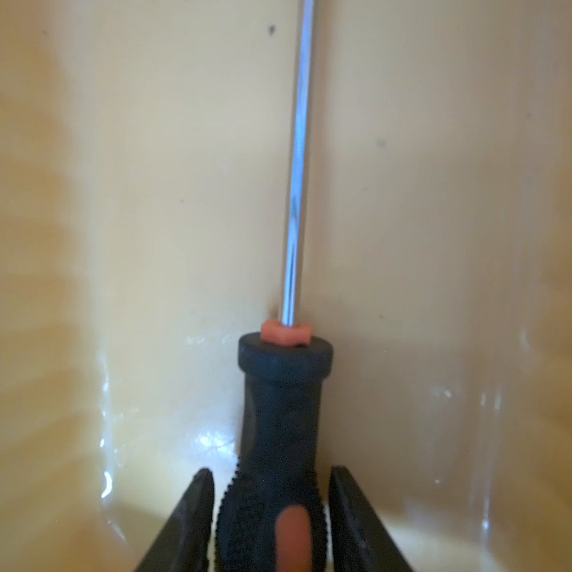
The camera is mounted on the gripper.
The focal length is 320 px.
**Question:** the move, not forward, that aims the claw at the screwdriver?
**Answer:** Go 0.004m right and 0.038m up.

